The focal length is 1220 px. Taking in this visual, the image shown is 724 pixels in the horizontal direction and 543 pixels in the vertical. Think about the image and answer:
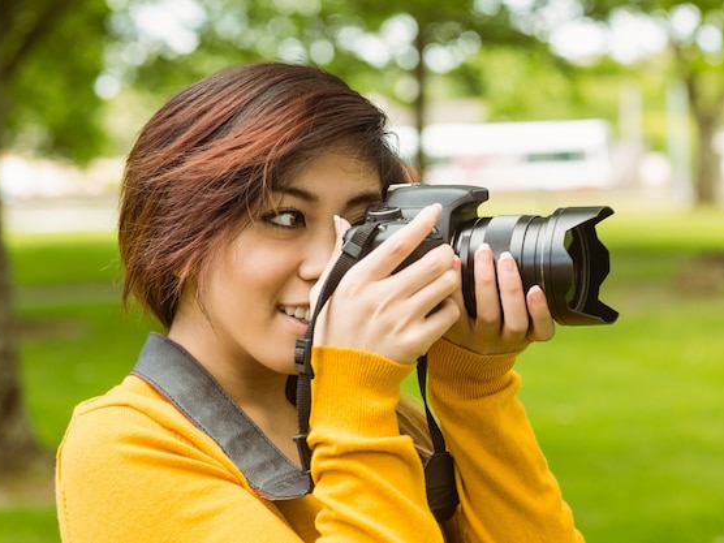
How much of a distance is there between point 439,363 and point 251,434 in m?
0.27

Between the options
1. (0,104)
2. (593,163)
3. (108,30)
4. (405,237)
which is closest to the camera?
(405,237)

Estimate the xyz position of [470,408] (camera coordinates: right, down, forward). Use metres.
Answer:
(0.15, 0.19, 1.65)

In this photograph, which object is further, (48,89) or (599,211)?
(48,89)

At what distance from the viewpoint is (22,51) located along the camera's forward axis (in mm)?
11163

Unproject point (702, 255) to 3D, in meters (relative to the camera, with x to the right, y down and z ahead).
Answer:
(4.06, -0.19, 14.57)

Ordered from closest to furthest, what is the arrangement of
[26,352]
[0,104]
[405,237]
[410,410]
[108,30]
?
[405,237] < [410,410] < [0,104] < [26,352] < [108,30]

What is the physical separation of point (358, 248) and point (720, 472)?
5.54 metres

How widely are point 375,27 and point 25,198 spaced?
1644 inches

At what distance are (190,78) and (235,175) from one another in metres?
15.7

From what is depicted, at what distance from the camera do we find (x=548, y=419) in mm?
7947

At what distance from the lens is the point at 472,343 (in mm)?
1606

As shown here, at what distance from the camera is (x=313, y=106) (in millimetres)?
1564

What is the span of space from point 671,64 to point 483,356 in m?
31.1

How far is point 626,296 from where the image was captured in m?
14.1

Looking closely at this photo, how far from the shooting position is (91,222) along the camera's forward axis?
3766 centimetres

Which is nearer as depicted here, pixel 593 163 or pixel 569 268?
pixel 569 268

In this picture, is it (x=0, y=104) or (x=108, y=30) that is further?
(x=108, y=30)

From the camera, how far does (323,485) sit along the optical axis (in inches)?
55.1

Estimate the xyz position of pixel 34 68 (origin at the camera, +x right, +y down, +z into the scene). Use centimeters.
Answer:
(-436, -270, 1616)

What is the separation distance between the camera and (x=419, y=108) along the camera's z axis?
17901mm

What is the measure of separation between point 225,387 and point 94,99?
62.9 feet

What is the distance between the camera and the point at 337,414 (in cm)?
141
